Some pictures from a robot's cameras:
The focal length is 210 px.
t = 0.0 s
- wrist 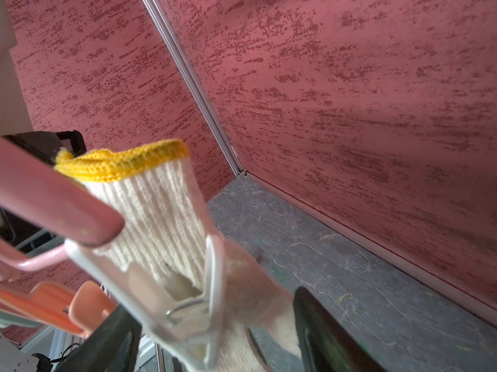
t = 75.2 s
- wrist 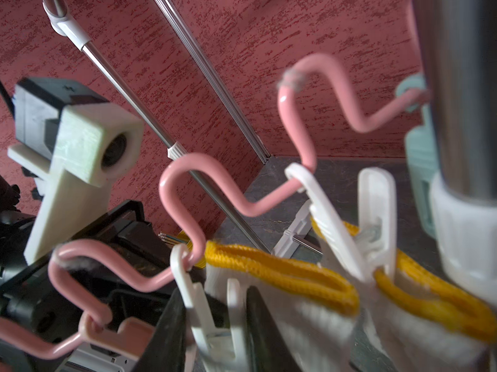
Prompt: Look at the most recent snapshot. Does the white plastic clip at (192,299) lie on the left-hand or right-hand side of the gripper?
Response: left

